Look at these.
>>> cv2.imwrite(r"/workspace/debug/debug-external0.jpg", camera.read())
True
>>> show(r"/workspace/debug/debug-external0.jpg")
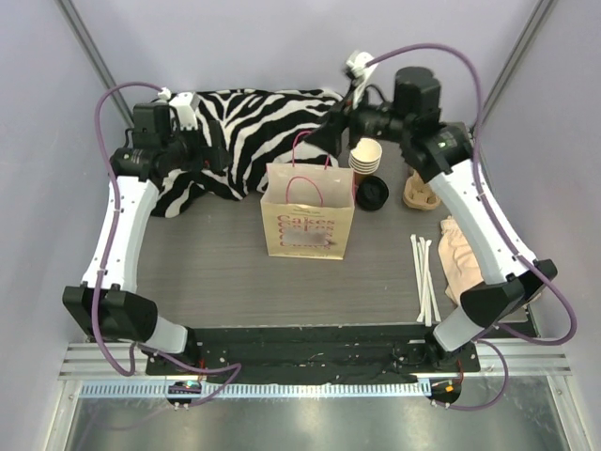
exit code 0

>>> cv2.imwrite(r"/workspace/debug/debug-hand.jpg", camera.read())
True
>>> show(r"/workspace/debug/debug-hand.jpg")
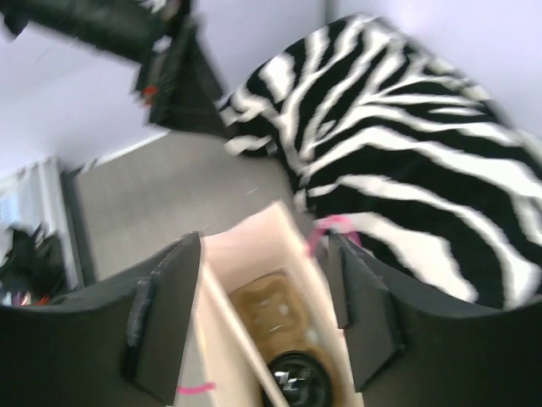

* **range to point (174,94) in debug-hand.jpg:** 29.1 centimeters
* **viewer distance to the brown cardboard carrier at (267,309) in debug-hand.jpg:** 54.4 centimeters
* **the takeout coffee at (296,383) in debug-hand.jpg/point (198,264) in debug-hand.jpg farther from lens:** the takeout coffee at (296,383) in debug-hand.jpg
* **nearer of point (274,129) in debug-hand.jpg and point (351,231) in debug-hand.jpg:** point (351,231) in debug-hand.jpg
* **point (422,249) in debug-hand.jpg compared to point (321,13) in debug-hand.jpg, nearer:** point (422,249) in debug-hand.jpg
